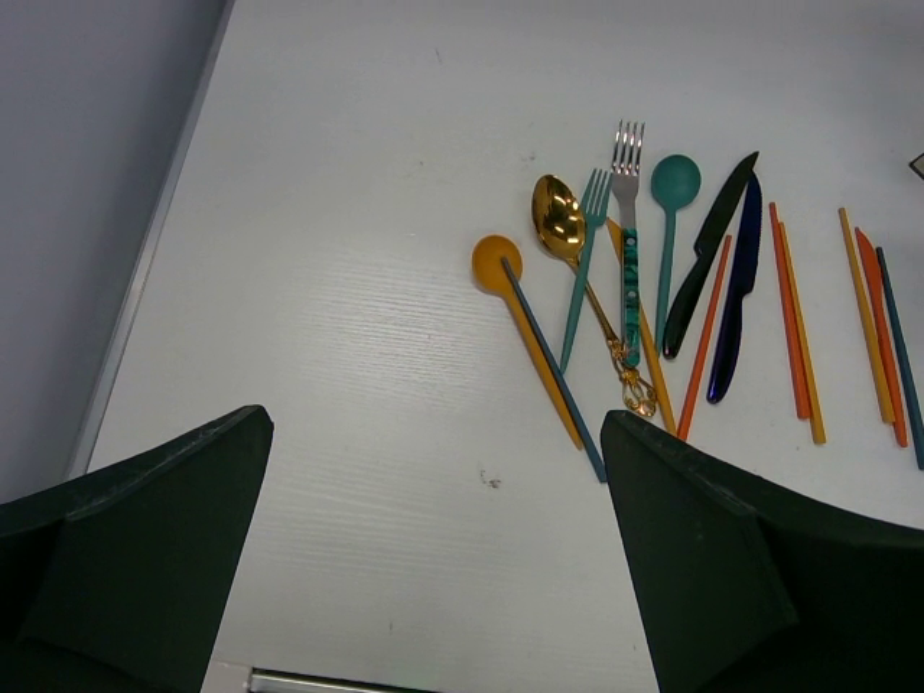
Query: If I flick the teal spoon located at column 674, row 179 sideways toward whichever left-or-right border of the image is closest, does it go right or left?
Result: right
Query: Measuring sideways from the teal spoon located at column 674, row 179, which edge of the frame, left or right, could a ruler reach only in the longest distance?
Result: left
